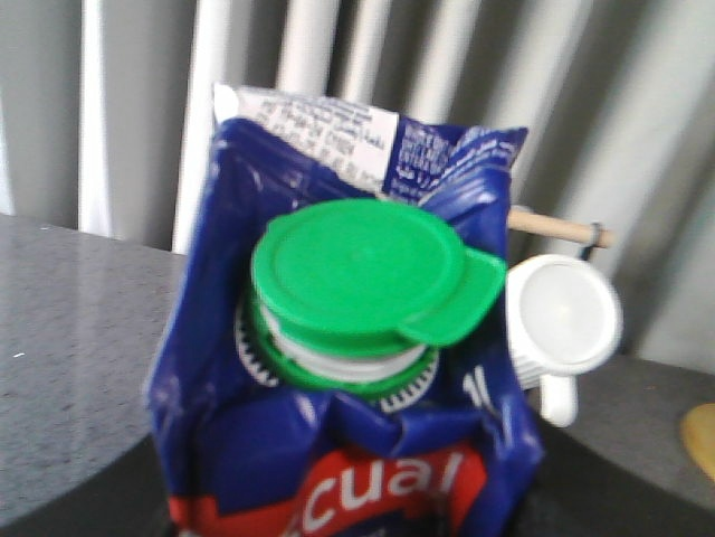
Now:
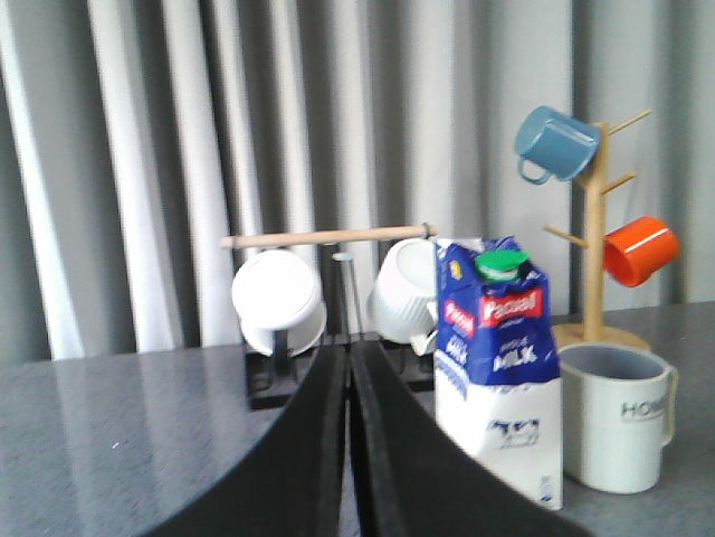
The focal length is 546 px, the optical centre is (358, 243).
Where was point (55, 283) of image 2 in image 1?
[90, 139]
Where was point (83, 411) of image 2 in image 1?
[65, 321]
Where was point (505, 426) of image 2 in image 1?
out of view
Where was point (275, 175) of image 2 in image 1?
[396, 73]
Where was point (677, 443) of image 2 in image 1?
out of view
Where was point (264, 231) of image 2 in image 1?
hidden
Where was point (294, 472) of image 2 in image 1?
on the gripper
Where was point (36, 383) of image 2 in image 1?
[43, 254]
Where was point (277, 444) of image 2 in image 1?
on the gripper
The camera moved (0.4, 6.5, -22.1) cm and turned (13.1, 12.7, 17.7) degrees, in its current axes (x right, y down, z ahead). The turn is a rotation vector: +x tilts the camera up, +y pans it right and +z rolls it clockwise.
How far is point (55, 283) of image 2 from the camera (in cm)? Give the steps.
Match in image 1: (90, 139)
Lens distortion: small
Without the rotation = (90, 139) rotated by (-13.1, -12.7, -17.7) degrees = (-83, 378)
Parallax in x = -83 - 55 = -138 px
Pixels from centre = -83 - 358 = -441 px
Depth = (focal length · move right - pixels from centre · move ahead) / parallax = (546 · 0.4 - (-441) · (-22.1)) / (-138) = (218.4 - 9746.1) / (-138) = -9527.7 / (-138) = 69.0 cm
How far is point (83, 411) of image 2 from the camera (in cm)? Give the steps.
Match in image 1: (65, 321)
Lens distortion: small
Without the rotation = (65, 321) rotated by (-13.1, -12.7, -17.7) degrees = (-79, 613)
Parallax in y = 613 - 411 = 202 px
Pixels from centre = 613 - 243 = 370 px
Depth = (focal length · move down - pixels from centre · move ahead) / parallax = (546 · 6.5 - 370 · (-22.1)) / 202 = (3549 - (-8177)) / 202 = 11726 / 202 = 58.0 cm
